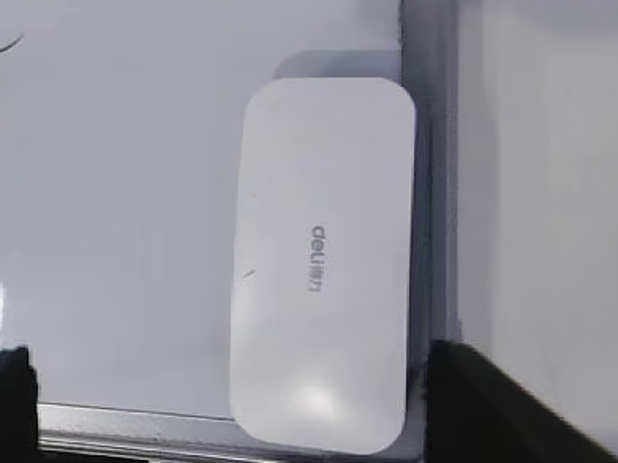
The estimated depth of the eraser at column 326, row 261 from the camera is 26.8 cm.
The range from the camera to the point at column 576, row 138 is 30.2 cm.
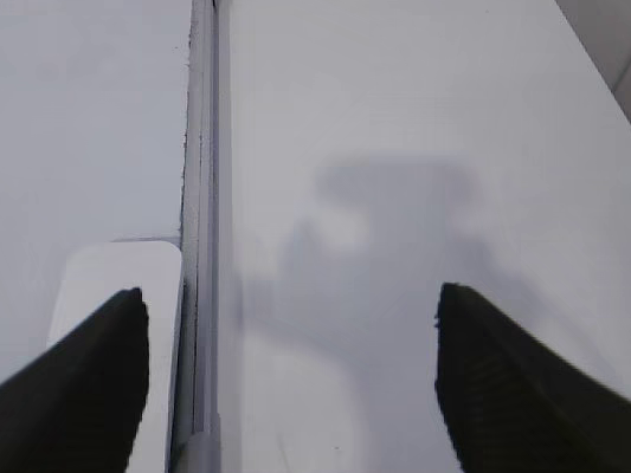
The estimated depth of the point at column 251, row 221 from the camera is 37.2 cm.
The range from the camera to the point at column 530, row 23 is 48.4 cm.
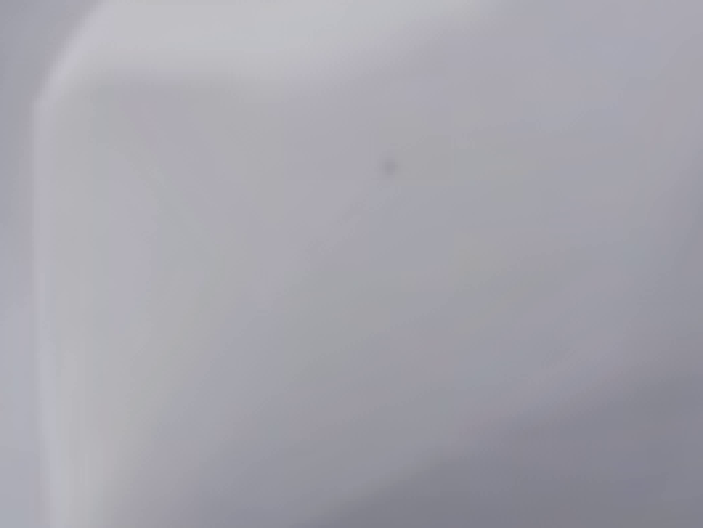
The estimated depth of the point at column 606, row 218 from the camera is 9.3 cm.
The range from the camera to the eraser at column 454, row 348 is 9.5 cm.
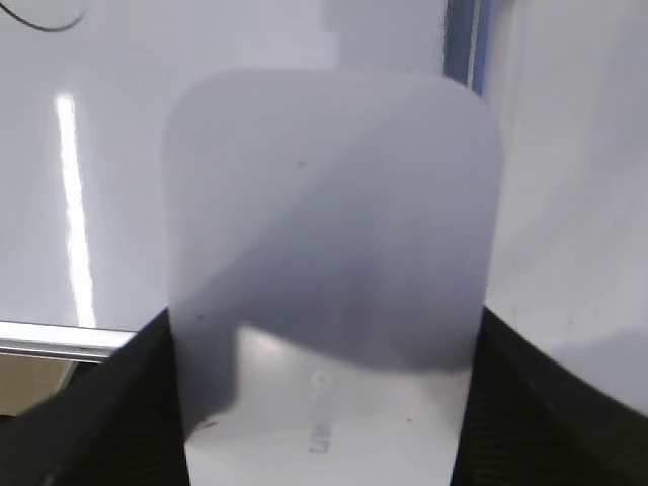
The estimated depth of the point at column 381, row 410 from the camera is 10.5 cm.
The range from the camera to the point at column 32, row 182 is 26.7 cm.
